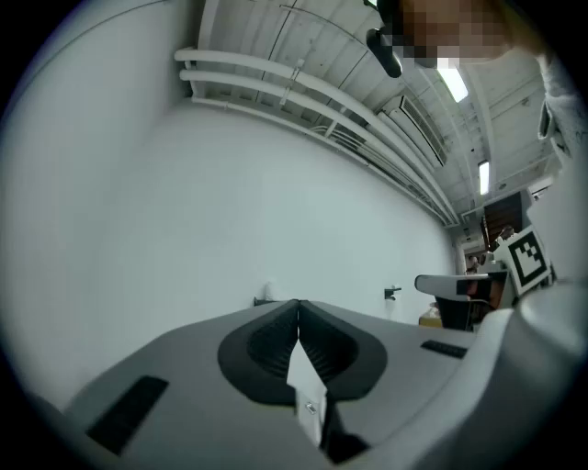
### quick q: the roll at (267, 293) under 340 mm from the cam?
no

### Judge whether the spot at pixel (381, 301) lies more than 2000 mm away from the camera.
no

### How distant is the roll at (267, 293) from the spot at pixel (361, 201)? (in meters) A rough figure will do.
1.11

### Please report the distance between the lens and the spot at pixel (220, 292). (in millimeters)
604

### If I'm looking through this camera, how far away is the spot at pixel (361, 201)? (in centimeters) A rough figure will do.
120

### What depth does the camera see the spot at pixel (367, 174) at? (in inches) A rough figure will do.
55

